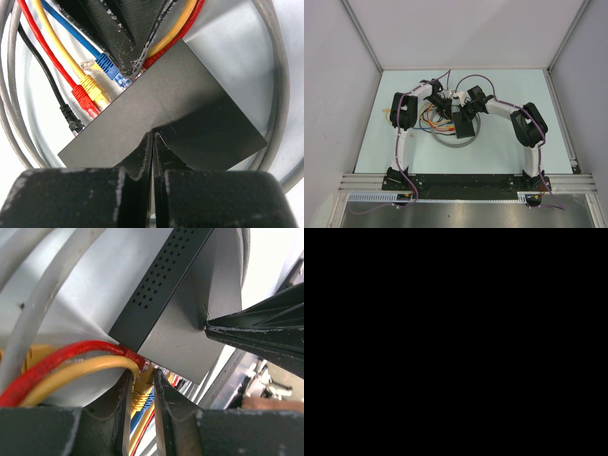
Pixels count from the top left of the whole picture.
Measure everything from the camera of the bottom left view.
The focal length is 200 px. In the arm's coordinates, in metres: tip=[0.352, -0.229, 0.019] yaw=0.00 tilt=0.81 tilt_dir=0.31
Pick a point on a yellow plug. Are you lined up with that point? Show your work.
Yellow plug: pixel (142, 395)
Where the gripper would land if lowered straight down: (133, 366)
Offset right in the image ≈ -0.012 m, after correcting for the viewing angle (in raw pixels, the point is right of the landing spot)
Offset up in the image ≈ -0.006 m
Image right, in the arm's axes = (cos(yaw), sin(yaw)) = (cos(0.00), sin(0.00)) = (1.000, 0.000)
Image up, in the arm's axes = (-sin(yaw), cos(yaw)) = (0.000, 1.000)
Move = offset right × image right + offset up × image up = -0.012 × (1.000, 0.000) + (-0.006) × (0.000, 1.000) = (-0.012, -0.006) m
Goal = tip + move = (0.352, -0.229) + (-0.012, -0.006) = (0.340, -0.235) m
Distance to move = √((-0.012)² + (-0.006)²) = 0.013 m
Lined up (within 0.02 m)? 0.013 < 0.02, so yes
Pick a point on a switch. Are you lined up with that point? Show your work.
Switch: pixel (184, 303)
Where the gripper would land if lowered straight down: (133, 366)
Offset right in the image ≈ 0.021 m
Offset up in the image ≈ 0.055 m
Image right, in the arm's axes = (cos(yaw), sin(yaw)) = (cos(0.00), sin(0.00)) = (1.000, 0.000)
Image up, in the arm's axes = (-sin(yaw), cos(yaw)) = (0.000, 1.000)
Move = offset right × image right + offset up × image up = 0.021 × (1.000, 0.000) + 0.055 × (0.000, 1.000) = (0.021, 0.055) m
Goal = tip + move = (0.352, -0.229) + (0.021, 0.055) = (0.373, -0.174) m
Distance to move = √(0.021² + 0.055²) = 0.059 m
Lined up (within 0.02 m)? 0.059 ≥ 0.02, so no
